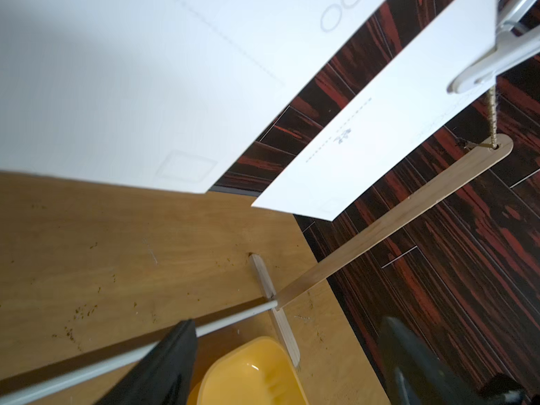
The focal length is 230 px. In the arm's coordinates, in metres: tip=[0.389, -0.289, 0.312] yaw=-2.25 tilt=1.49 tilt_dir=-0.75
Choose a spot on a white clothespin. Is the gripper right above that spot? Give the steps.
White clothespin: at (515, 49)
Where the gripper would land: below the picture
Offset right in the picture ~ 0.027 m
Offset up in the picture ~ 0.084 m
Picture right, in the arm's axes = (cos(yaw), sin(yaw)) = (cos(-2.25), sin(-2.25)) = (-0.628, -0.778)
Picture up, in the arm's axes = (-sin(yaw), cos(yaw)) = (0.778, -0.628)
Move = offset right * picture right + offset up * picture up = 0.027 * (-0.628, -0.778) + 0.084 * (0.778, -0.628) = (0.048, -0.074) m
Goal = tip + move = (0.389, -0.289) + (0.048, -0.074) = (0.437, -0.363) m
Length of the move = sqrt(0.048**2 + (-0.074)**2) = 0.088 m
Lined up (within 0.02 m)? 0.088 >= 0.02, so no
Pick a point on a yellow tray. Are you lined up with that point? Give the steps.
Yellow tray: at (251, 376)
Where the gripper would land: below the picture
Offset right in the picture ~ 0.178 m
Offset up in the picture ~ 0.117 m
Picture right, in the arm's axes = (cos(yaw), sin(yaw)) = (cos(-2.25), sin(-2.25)) = (-0.628, -0.778)
Picture up, in the arm's axes = (-sin(yaw), cos(yaw)) = (0.778, -0.628)
Move = offset right * picture right + offset up * picture up = 0.178 * (-0.628, -0.778) + 0.117 * (0.778, -0.628) = (-0.021, -0.212) m
Goal = tip + move = (0.389, -0.289) + (-0.021, -0.212) = (0.368, -0.501) m
Length of the move = sqrt((-0.021)**2 + (-0.212)**2) = 0.213 m
Lined up (within 0.02 m)? 0.213 >= 0.02, so no
